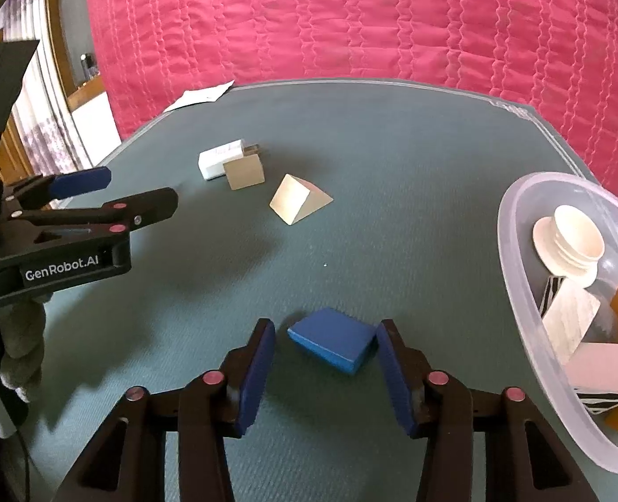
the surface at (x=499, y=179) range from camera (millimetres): 197
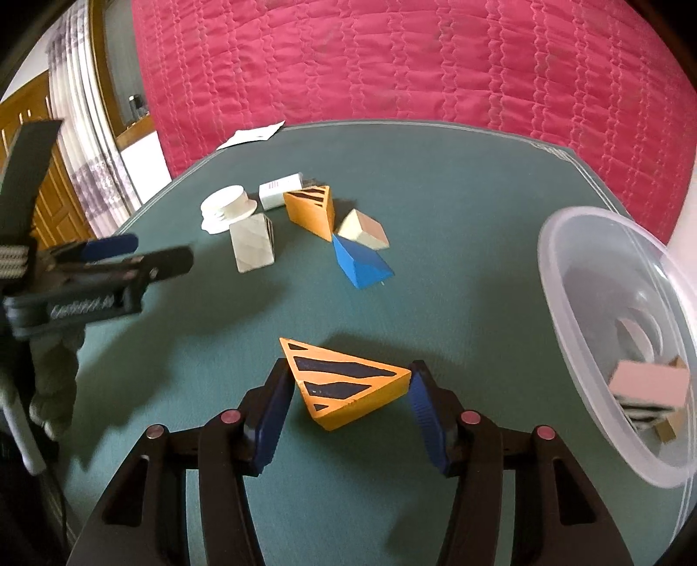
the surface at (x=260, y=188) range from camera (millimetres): 245
